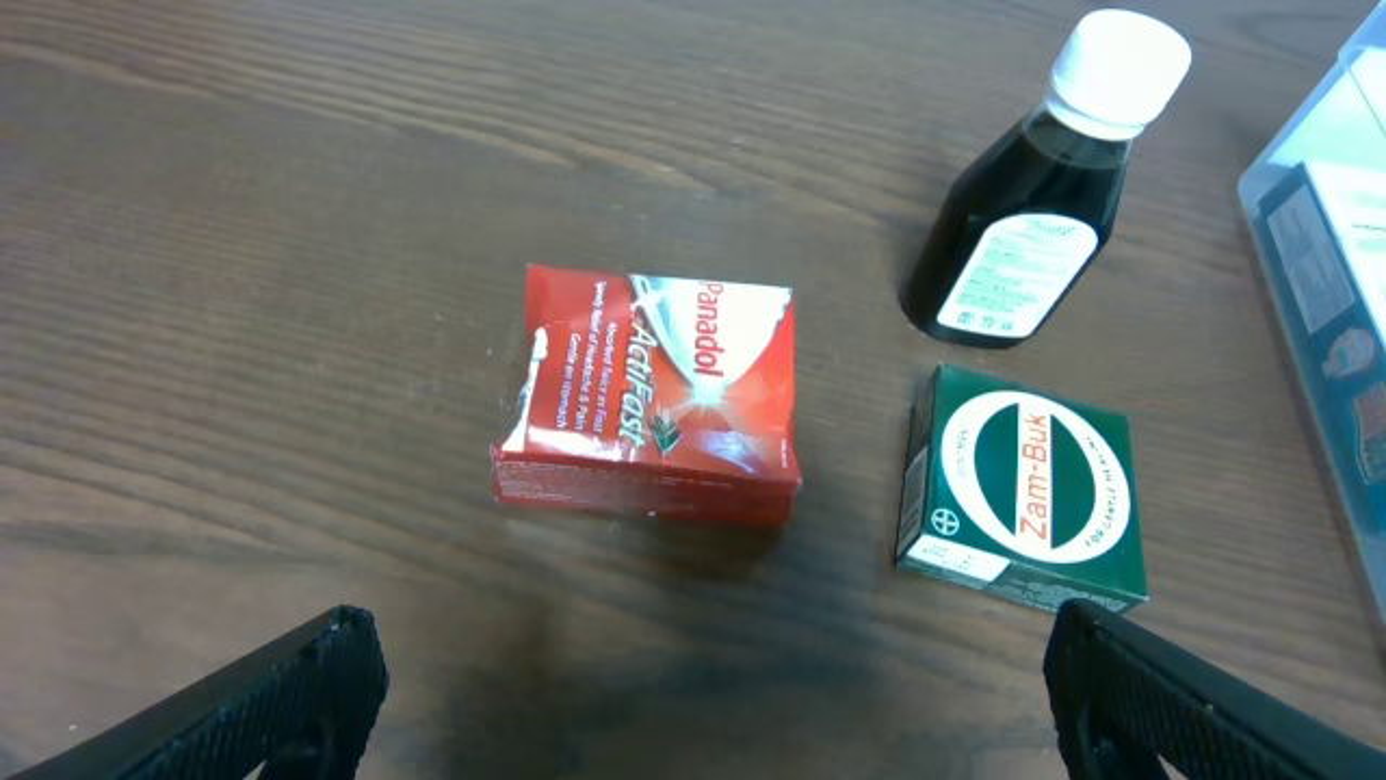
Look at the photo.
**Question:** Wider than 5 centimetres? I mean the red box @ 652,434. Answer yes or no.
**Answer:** Yes

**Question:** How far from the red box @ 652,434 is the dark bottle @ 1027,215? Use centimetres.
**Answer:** 13.0 centimetres

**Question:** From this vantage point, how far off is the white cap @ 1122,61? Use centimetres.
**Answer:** 17.9 centimetres

